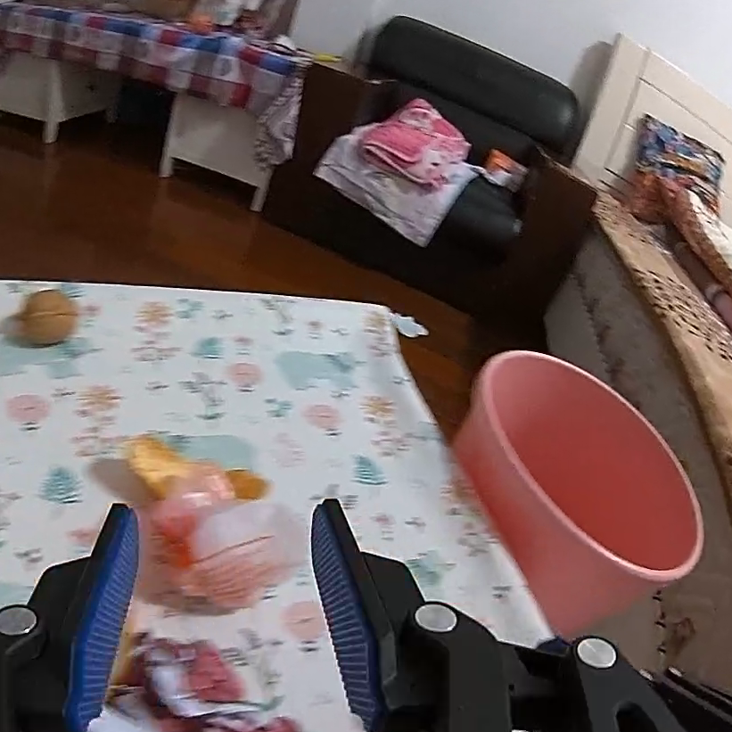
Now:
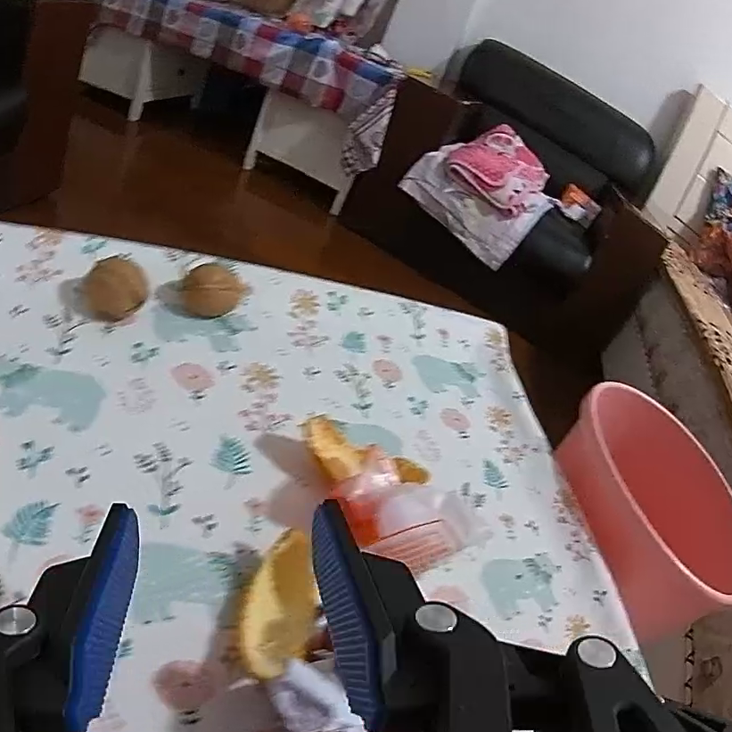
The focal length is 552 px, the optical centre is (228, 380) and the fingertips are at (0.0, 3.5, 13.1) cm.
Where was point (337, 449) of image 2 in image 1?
[172, 467]
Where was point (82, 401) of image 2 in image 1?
out of view
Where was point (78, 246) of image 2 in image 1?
out of view
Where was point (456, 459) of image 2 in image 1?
[322, 460]
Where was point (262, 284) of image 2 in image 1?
[107, 302]
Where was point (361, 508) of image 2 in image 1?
[174, 532]
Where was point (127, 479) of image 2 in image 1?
out of view
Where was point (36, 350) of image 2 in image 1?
out of view
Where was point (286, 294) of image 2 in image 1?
[132, 309]
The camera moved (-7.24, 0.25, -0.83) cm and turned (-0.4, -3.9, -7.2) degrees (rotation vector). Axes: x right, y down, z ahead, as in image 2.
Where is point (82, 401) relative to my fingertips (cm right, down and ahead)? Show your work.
Same point in image 1: out of view, so can't triangulate
Estimated depth: about 27.0 cm
Right of the camera: about -7.4 cm
Down from the camera: about 1.1 cm
Offset = (right, down, depth) - fingertips = (-7.4, 1.1, 27.0) - (0.0, 3.5, 13.1) = (-7.4, -2.4, 13.9) cm
If I closed now, would that point be between the fingertips? no
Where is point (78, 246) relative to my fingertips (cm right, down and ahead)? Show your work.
Same point in image 1: out of view, so can't triangulate
Estimated depth: about 34.6 cm
Right of the camera: about -9.9 cm
Down from the camera: about -8.8 cm
Offset = (right, down, depth) - fingertips = (-9.9, -8.8, 34.6) - (0.0, 3.5, 13.1) = (-9.9, -12.3, 21.5) cm
If I closed now, would that point be between the fingertips? no
